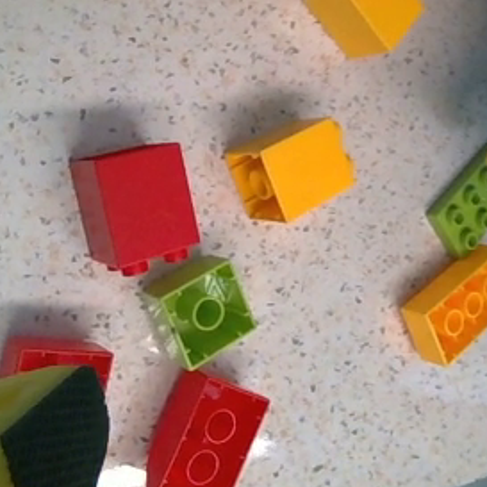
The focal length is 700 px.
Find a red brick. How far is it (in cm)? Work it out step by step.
Pixel: (207, 441)
Edges: (156, 427), (243, 464)
Apparent size = sqrt((243 - 156)^2 + (464 - 427)^2) = 95 px
Real size: about 3.7 cm
Distance from the camera = focal length * real size / apparent size = 700 * 3.7 / 95 = 27.3 cm
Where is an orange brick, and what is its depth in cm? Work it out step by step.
Pixel: (461, 304)
Edges: (437, 275), (484, 329)
Apparent size = sqrt((484 - 437)^2 + (329 - 275)^2) = 72 px
Real size: about 3.8 cm
Distance from the camera = focal length * real size / apparent size = 700 * 3.8 / 72 = 36.9 cm
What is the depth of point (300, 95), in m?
0.321
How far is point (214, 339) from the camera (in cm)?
26.9
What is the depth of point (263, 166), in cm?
28.0
